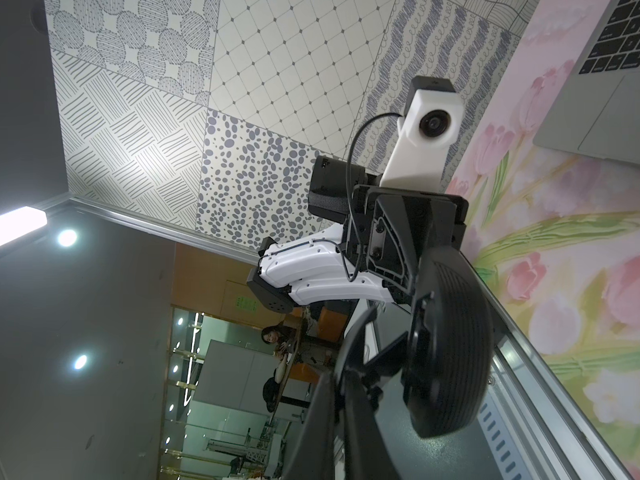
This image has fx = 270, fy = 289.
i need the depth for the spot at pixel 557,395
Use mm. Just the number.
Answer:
284
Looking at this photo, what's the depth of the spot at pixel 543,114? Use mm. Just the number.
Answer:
396
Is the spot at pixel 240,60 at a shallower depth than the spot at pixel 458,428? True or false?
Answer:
false
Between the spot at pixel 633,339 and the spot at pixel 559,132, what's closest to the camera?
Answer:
spot at pixel 633,339
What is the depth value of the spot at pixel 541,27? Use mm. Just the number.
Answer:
449
